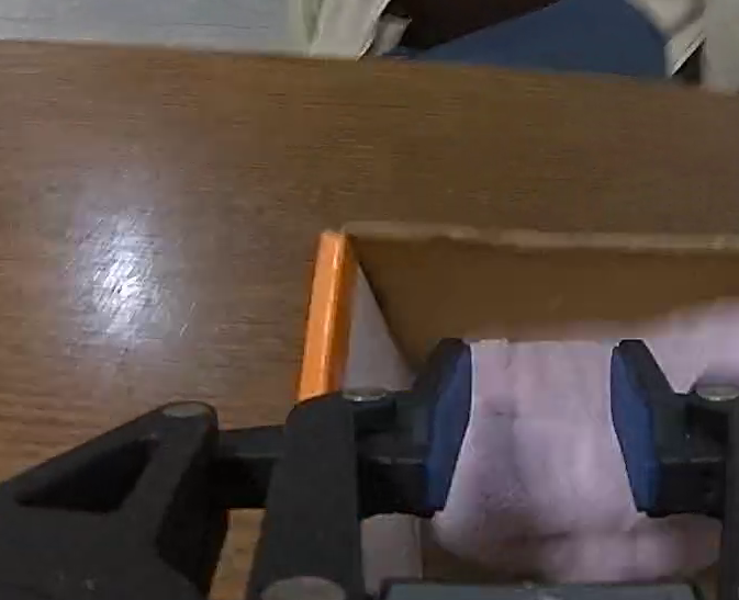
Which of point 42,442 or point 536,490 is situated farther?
point 42,442

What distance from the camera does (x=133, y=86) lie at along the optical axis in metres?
0.34

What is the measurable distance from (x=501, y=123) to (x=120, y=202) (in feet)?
0.52

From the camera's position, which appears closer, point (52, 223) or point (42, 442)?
point (42, 442)

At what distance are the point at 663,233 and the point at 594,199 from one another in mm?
30

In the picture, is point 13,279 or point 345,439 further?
point 13,279

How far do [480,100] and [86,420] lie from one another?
8.38 inches

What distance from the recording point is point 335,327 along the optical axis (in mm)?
176

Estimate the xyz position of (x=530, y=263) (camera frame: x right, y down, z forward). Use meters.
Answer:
(0.040, -0.009, 0.203)

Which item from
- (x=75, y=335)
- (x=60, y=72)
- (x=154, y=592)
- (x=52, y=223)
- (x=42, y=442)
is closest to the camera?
(x=154, y=592)

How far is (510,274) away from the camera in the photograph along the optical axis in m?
0.20

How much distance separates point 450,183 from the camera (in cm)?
31.1

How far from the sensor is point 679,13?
769 mm

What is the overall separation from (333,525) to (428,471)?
0.03 metres

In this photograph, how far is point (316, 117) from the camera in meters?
0.33

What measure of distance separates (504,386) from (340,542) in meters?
0.13

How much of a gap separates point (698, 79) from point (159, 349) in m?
0.74

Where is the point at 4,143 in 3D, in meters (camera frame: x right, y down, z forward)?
(-0.153, -0.057, 0.311)

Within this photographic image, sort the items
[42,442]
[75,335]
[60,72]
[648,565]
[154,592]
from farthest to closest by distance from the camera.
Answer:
[60,72] > [75,335] > [42,442] > [648,565] > [154,592]

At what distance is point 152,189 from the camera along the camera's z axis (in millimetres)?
300

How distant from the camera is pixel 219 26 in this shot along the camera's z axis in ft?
5.59

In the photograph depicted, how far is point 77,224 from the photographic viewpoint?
285 millimetres

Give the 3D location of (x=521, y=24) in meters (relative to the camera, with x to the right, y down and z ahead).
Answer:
(0.139, -0.259, 0.735)
